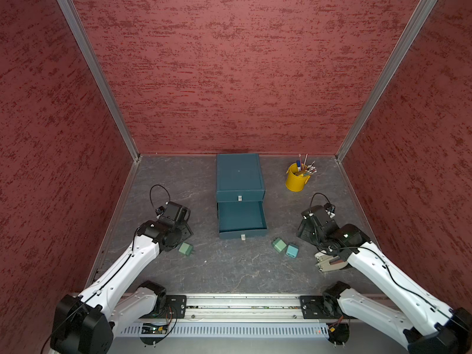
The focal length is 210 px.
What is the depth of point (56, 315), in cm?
39.6
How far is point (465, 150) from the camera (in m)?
0.609
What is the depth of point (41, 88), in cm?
64.0
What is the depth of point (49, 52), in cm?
66.8
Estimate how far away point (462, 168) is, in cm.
61.7
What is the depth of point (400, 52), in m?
0.819
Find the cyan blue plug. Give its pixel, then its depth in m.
(292, 251), 0.867 m
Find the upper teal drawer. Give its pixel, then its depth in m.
(228, 195), 0.828 m
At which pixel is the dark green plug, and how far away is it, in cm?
(185, 248), 86.8 cm
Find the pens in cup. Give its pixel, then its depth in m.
(306, 169), 0.951 m
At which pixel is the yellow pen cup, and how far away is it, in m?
(295, 183), 1.039 m
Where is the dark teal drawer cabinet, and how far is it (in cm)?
(242, 197), 83.1 cm
